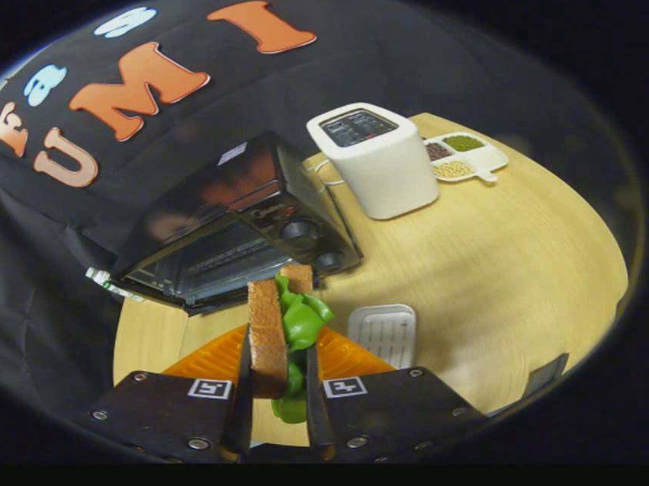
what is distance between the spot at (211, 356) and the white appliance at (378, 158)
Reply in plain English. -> The spot at (211, 356) and the white appliance at (378, 158) are 27.4 centimeters apart.
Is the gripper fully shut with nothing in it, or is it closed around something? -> Closed around something
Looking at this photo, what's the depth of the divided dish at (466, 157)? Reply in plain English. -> In this image, the depth of the divided dish at (466, 157) is roughly 37.1 centimeters.
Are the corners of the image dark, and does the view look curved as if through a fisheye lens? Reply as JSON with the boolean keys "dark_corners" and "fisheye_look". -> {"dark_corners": true, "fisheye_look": true}
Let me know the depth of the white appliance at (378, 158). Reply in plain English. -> The depth at the white appliance at (378, 158) is 27.3 centimeters.
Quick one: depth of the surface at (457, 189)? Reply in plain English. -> From the lens, the surface at (457, 189) is about 34.1 centimeters away.
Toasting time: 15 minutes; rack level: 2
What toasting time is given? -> The toasting time given is 15 minutes.
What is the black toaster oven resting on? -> The light wooden table
